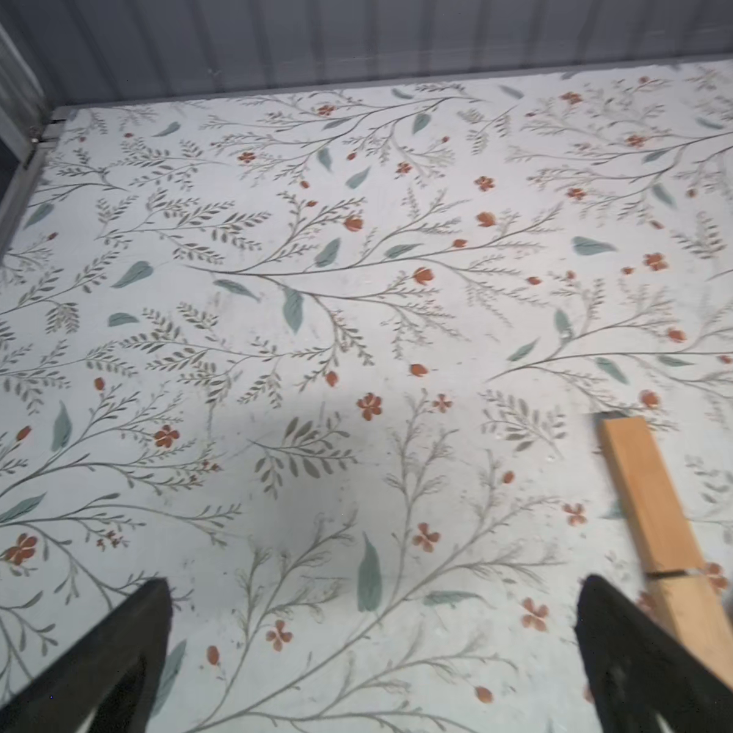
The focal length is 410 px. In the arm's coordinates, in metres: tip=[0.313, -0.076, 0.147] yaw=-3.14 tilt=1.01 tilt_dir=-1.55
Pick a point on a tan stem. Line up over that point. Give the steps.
Tan stem: pixel (647, 496)
Where the gripper would land: (379, 614)
Error right in the picture ~ 0.142 m
Error up in the picture ~ 0.050 m
Picture right, in the arm's axes = (cos(yaw), sin(yaw)) = (cos(-3.14), sin(-3.14)) = (-1.000, -0.002)
Picture up, in the arm's axes = (-sin(yaw), cos(yaw)) = (0.002, -1.000)
Move = error right * picture right + error up * picture up = 0.142 * (-1.000, -0.002) + 0.050 * (0.002, -1.000) = (-0.142, -0.050) m
Goal = tip + move = (0.313, -0.076) + (-0.142, -0.050) = (0.171, -0.126) m
Distance to move = sqrt((-0.142)**2 + (-0.050)**2) = 0.151 m
Lined up already (within 0.02 m)? 0.151 >= 0.02, so no
